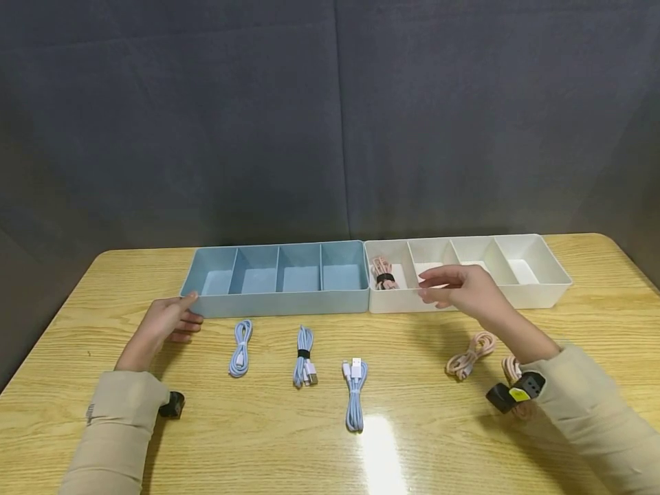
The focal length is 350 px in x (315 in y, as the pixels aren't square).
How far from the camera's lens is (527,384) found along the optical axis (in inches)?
13.79

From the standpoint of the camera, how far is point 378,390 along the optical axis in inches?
18.13

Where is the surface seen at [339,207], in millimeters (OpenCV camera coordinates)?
(17, -78, 618)

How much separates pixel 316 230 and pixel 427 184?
0.713 feet

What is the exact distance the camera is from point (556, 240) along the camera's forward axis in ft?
2.13

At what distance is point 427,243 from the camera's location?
0.60 meters

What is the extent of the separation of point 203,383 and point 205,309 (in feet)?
0.40

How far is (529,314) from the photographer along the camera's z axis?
1.781ft

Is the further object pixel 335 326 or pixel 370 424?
pixel 335 326

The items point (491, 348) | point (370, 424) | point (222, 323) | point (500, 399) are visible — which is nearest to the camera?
point (500, 399)

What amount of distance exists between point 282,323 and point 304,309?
4.1 cm

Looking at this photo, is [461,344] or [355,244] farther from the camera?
[355,244]

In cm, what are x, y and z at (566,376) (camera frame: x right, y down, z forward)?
(21.9, 13.2, 32.9)

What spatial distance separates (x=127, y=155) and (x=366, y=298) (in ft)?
1.46

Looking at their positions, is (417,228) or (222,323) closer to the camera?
(222,323)

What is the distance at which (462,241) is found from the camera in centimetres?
60.9

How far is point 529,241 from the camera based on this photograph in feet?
1.92

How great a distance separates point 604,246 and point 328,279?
492 mm

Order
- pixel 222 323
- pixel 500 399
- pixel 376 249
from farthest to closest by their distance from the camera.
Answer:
pixel 376 249
pixel 222 323
pixel 500 399

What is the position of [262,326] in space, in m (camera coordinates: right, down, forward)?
(-0.107, 0.138, 0.538)

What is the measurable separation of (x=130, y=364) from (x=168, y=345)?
0.12m

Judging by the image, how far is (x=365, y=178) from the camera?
571mm

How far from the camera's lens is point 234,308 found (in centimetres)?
54.1
